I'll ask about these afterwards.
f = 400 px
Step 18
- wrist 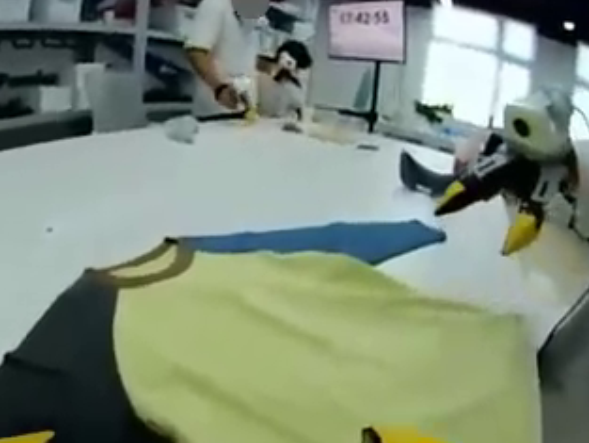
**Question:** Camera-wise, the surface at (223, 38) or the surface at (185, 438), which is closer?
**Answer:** the surface at (185, 438)

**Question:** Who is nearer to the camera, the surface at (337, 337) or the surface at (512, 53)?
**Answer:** the surface at (337, 337)

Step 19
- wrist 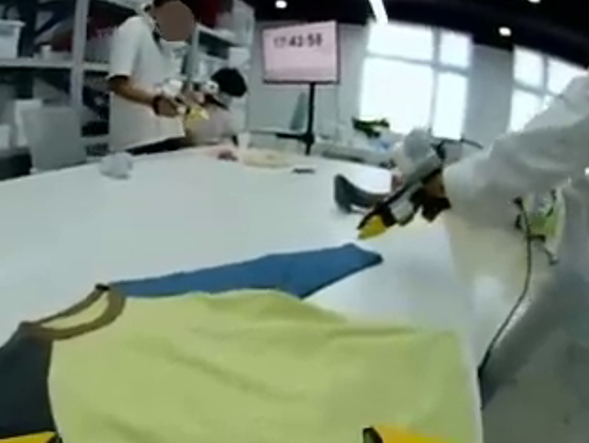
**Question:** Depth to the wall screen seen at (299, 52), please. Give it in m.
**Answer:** approximately 2.15 meters

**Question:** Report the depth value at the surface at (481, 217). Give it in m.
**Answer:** approximately 0.59 meters

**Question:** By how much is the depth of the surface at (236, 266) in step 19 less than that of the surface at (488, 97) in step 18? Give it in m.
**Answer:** 4.27 meters

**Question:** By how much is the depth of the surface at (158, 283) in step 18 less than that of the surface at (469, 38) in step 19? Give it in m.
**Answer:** 4.50 meters

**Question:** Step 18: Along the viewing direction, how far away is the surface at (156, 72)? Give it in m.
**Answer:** approximately 3.34 meters

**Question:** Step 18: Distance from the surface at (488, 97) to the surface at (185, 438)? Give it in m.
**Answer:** approximately 5.71 meters

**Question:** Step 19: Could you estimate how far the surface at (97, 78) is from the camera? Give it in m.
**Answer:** approximately 3.16 meters

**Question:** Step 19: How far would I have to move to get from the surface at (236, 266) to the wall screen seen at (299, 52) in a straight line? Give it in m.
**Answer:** approximately 1.89 meters

